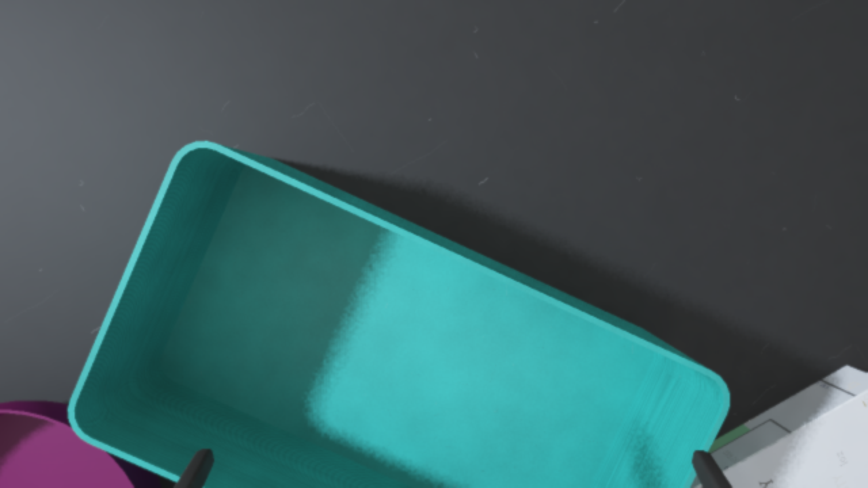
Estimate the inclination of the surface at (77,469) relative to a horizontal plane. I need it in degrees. roughly 0 degrees
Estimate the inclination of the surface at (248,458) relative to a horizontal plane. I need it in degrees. roughly 90 degrees
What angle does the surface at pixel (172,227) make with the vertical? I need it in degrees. roughly 0 degrees
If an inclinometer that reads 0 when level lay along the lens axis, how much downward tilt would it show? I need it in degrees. roughly 86 degrees
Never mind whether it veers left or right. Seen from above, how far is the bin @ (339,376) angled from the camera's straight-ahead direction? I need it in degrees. roughly 66 degrees
